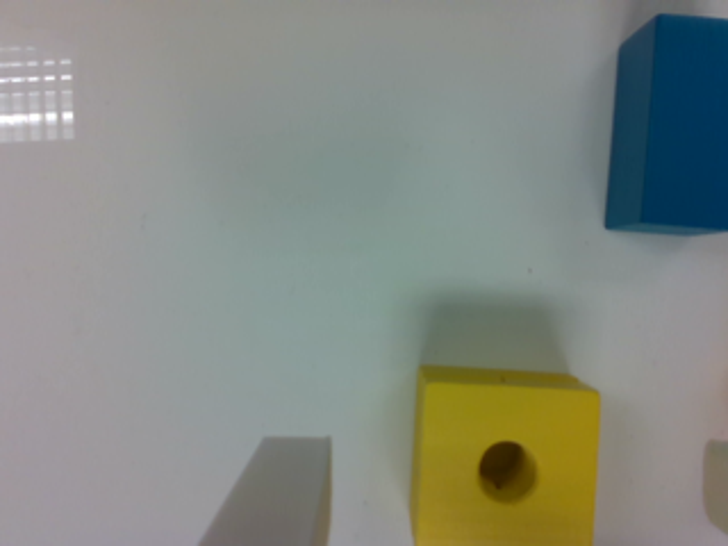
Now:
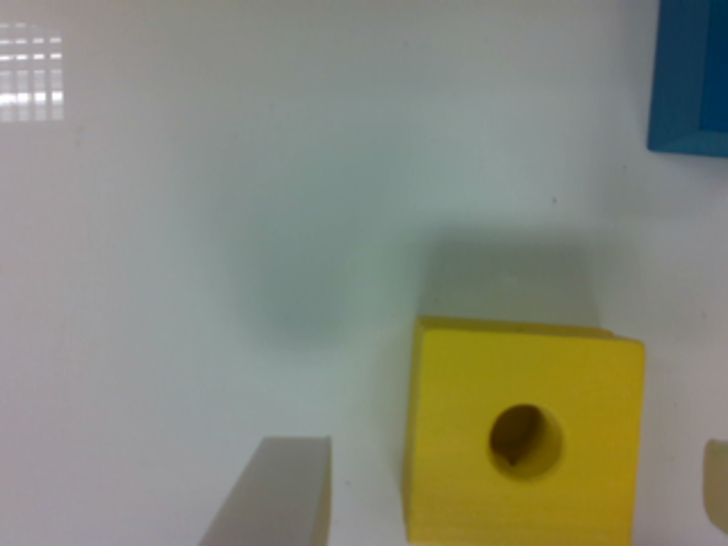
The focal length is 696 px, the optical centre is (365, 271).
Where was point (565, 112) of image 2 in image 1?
[537, 198]
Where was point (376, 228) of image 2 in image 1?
[385, 294]
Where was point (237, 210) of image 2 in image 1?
[271, 280]
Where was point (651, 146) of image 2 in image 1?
[608, 226]
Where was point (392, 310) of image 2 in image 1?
[399, 361]
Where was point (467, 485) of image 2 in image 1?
[461, 506]
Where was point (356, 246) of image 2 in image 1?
[368, 309]
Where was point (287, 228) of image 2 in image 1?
[312, 294]
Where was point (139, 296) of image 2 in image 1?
[192, 352]
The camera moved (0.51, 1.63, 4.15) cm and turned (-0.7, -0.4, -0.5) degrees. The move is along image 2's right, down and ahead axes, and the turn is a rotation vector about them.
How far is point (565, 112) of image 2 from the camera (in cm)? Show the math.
Same point in image 1: (537, 198)
Lens distortion: small
With the camera's turn undone = (537, 198) rotated by (0.7, 0.4, 0.5) degrees = (543, 191)
Parallax in y = 191 - 112 = 79 px
Pixels from centre = 191 - 271 = -80 px
Depth = (focal length * move down - pixels from centre * move ahead) / parallax = (696 * 1.63 - (-80) * 4.15) / 79 = (1134.48 - (-332)) / 79 = 1466.48 / 79 = 18.6 cm
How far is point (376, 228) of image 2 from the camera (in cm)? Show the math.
Same point in image 1: (385, 294)
Lens distortion: small
With the camera's turn undone = (385, 294) rotated by (0.7, 0.4, 0.5) degrees = (390, 286)
Parallax in y = 286 - 228 = 58 px
Pixels from centre = 286 - 271 = 15 px
Depth = (focal length * move down - pixels from centre * move ahead) / parallax = (696 * 1.63 - 15 * 4.15) / 58 = (1134.48 - 62.25) / 58 = 1072.23 / 58 = 18.5 cm
